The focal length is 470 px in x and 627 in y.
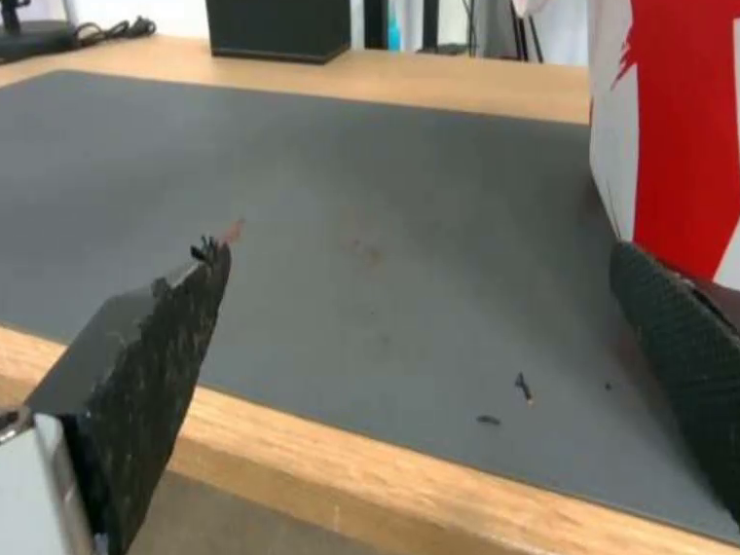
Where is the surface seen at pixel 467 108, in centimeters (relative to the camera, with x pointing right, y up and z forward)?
(11.7, 15.1, 55.1)

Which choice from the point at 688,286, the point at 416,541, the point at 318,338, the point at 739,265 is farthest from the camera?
the point at 318,338

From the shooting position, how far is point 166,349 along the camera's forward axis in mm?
94

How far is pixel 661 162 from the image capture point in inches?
7.83

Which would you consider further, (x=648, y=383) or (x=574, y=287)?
(x=574, y=287)

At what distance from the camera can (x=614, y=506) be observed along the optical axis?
0.628ft

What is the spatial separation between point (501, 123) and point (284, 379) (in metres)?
0.363

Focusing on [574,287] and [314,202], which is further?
[314,202]

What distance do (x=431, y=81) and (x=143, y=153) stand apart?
0.370 meters

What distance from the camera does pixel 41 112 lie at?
0.575m

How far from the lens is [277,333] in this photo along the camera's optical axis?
10.80 inches

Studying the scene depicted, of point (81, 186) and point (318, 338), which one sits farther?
point (81, 186)

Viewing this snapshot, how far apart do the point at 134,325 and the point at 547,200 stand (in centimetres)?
35.1

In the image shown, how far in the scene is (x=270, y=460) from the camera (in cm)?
21.8

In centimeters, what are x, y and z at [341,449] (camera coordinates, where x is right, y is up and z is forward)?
(-1.3, -5.9, 21.9)

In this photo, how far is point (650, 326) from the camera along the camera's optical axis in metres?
0.108

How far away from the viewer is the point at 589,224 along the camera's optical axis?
1.143 feet

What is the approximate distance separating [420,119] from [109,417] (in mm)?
483

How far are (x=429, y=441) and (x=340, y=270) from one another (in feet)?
0.414

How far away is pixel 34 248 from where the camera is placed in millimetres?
352

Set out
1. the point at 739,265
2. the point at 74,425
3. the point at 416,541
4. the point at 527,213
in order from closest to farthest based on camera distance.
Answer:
the point at 74,425 → the point at 739,265 → the point at 416,541 → the point at 527,213

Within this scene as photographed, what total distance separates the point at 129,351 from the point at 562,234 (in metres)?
0.318

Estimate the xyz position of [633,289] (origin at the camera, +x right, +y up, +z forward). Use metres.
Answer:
(0.067, -0.002, 0.116)
